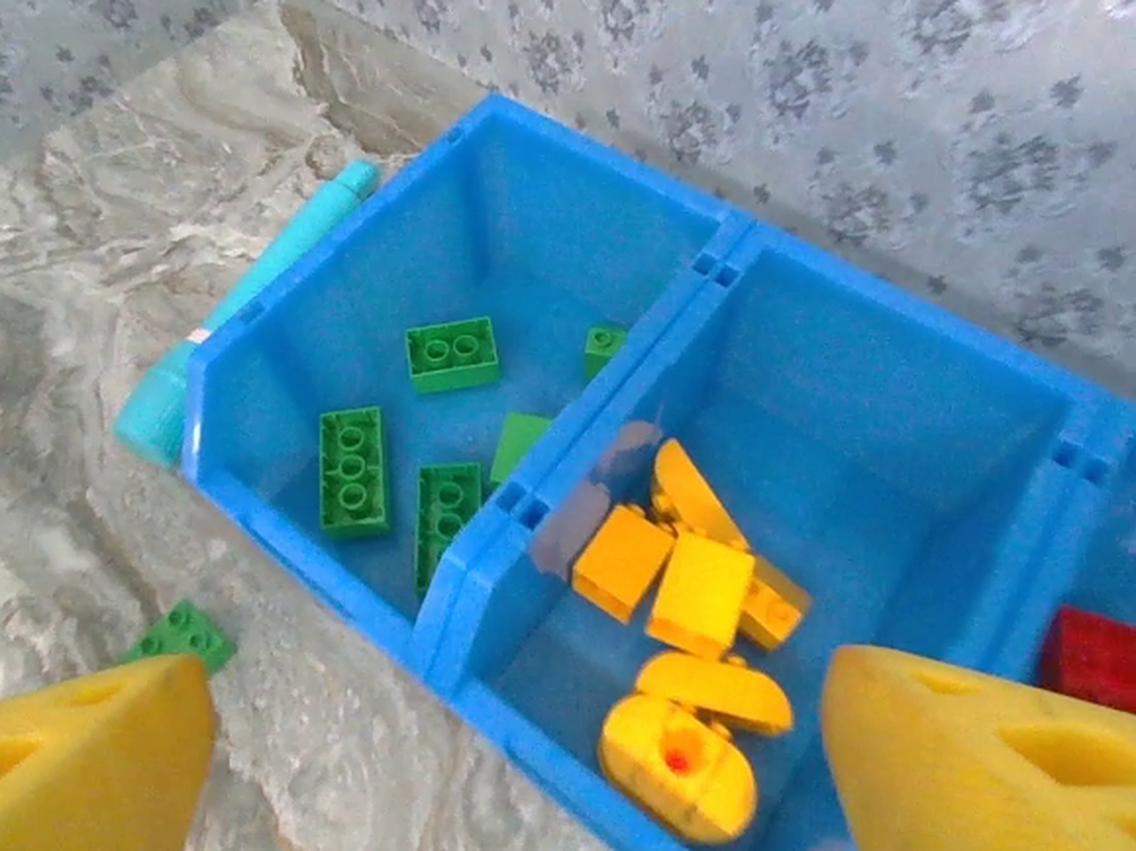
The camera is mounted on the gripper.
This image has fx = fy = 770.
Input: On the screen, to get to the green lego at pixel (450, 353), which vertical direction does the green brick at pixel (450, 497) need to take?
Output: Up.
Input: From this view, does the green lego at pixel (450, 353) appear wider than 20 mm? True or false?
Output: True.
